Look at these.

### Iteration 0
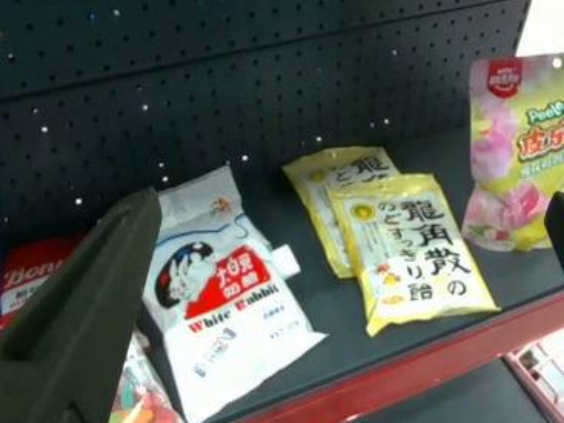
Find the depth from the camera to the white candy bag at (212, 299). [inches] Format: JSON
{"estimate_in": 18.1}
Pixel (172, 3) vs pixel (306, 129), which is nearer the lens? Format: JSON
{"estimate": "pixel (172, 3)"}

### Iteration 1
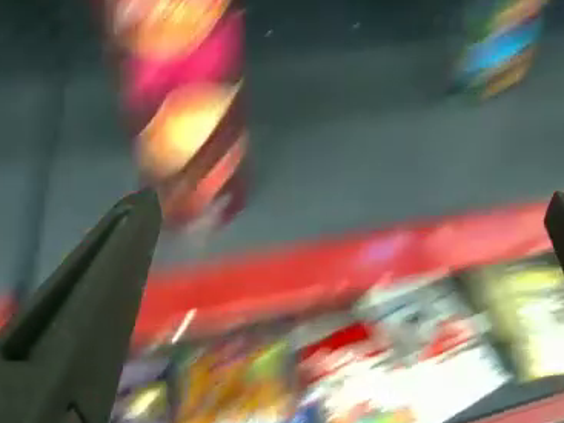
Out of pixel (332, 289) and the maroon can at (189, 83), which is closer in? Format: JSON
{"estimate": "maroon can at (189, 83)"}

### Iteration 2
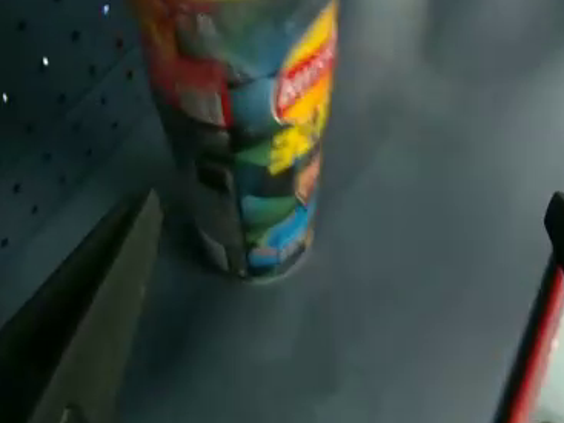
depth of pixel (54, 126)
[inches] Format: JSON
{"estimate_in": 11.9}
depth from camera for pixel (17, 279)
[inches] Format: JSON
{"estimate_in": 12.3}
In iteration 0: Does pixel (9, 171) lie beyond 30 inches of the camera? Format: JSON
{"estimate": false}
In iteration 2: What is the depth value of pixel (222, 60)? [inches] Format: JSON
{"estimate_in": 6.0}
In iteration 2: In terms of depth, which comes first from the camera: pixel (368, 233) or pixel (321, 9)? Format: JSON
{"estimate": "pixel (321, 9)"}
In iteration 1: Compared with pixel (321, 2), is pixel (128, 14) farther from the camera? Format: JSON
{"estimate": false}
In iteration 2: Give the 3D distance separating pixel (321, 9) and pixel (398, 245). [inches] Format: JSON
{"estimate_in": 7.6}
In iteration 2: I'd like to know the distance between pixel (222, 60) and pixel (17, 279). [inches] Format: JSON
{"estimate_in": 9.1}
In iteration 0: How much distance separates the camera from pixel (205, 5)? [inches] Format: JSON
{"estimate_in": 19.4}
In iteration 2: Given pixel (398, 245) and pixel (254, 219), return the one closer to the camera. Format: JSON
{"estimate": "pixel (254, 219)"}
